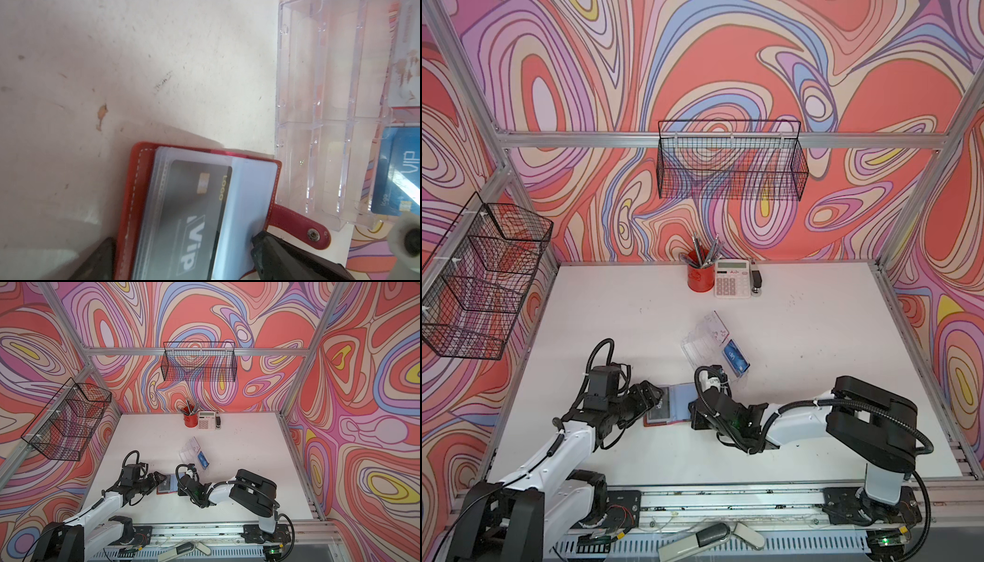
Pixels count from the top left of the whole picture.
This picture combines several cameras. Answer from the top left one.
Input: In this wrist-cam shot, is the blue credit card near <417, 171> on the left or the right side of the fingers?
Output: I'm going with right.
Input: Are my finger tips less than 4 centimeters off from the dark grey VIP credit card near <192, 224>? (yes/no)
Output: Yes
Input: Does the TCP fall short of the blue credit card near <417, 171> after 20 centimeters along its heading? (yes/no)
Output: No
